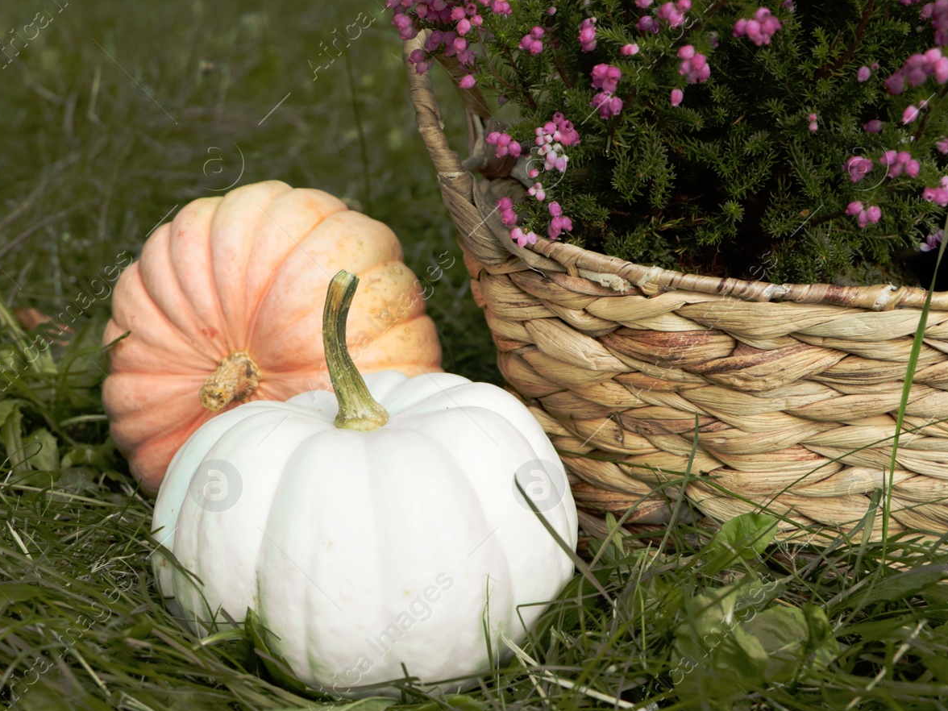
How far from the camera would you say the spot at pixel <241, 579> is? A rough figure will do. 0.54 meters
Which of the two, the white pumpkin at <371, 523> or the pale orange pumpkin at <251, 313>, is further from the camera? the pale orange pumpkin
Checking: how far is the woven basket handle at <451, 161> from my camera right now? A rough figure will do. 0.62 meters
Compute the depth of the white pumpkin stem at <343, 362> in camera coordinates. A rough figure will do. 0.58 meters
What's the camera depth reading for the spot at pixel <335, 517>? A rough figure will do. 0.53 meters
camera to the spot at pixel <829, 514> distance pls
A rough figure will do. 0.59 meters
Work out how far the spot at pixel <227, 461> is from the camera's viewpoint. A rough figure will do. 0.56 meters
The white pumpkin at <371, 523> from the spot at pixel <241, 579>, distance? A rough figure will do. 0.05 meters
